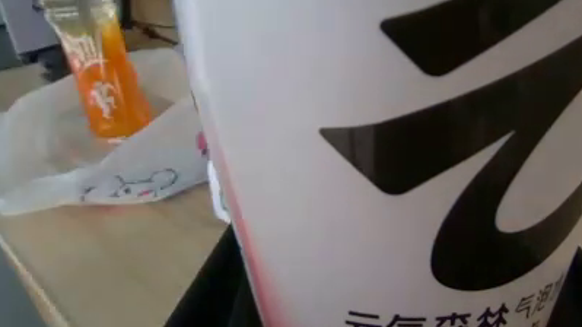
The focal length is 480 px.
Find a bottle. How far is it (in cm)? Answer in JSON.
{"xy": [78, 3], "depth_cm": 46.1}
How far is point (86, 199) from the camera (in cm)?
40.0
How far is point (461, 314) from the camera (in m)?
0.07
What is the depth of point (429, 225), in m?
0.06
